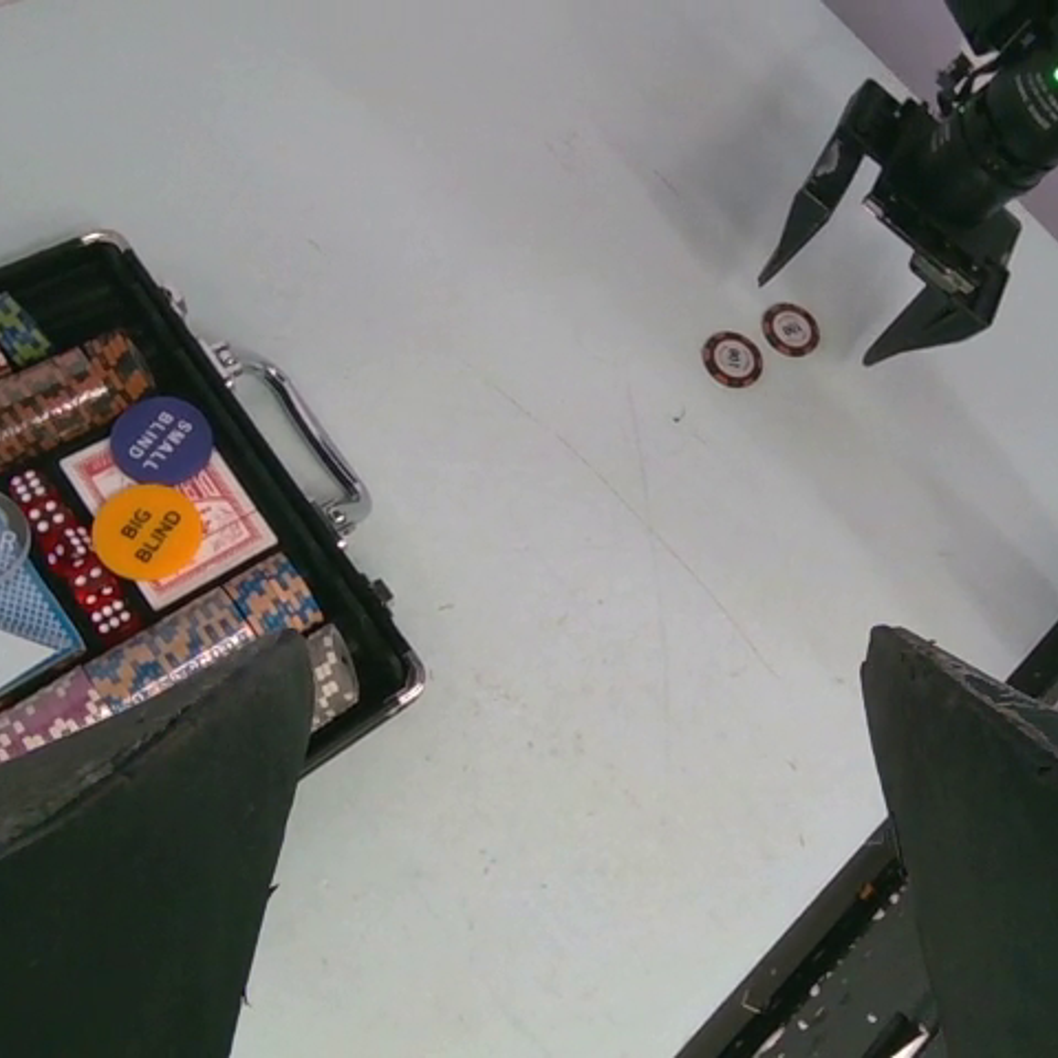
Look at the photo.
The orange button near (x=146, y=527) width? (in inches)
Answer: About 1.9 in
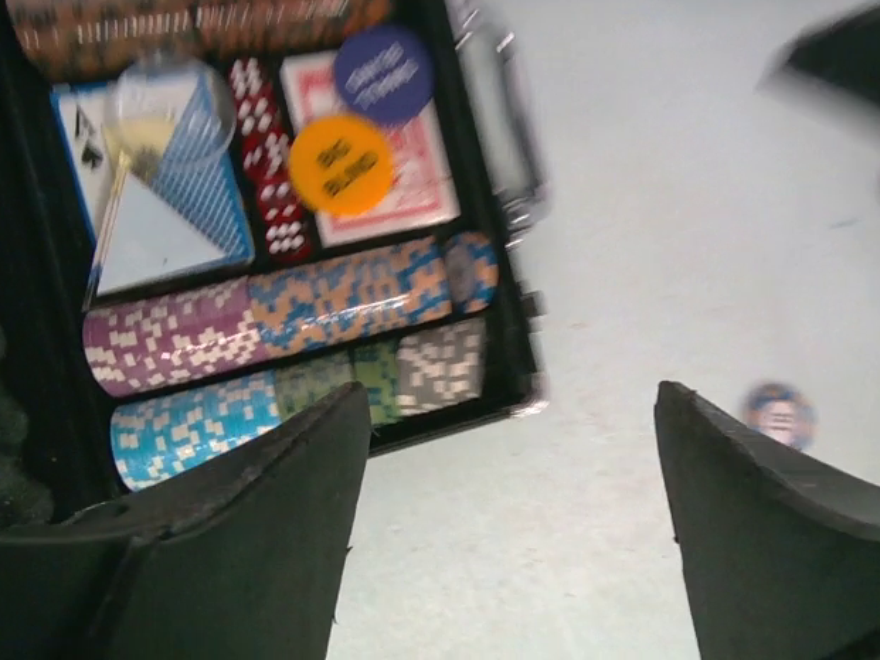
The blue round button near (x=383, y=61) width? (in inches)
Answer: About 1.9 in
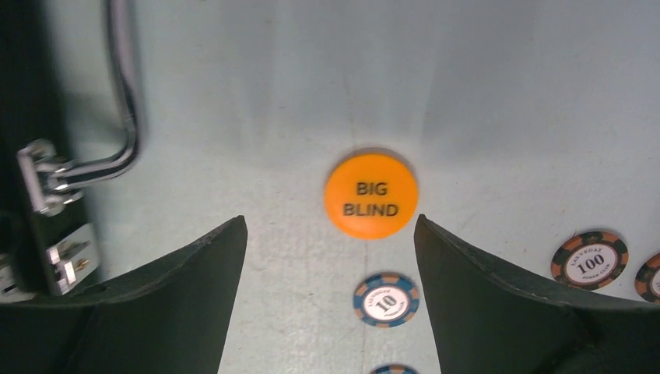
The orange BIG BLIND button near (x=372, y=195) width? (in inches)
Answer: About 1.9 in
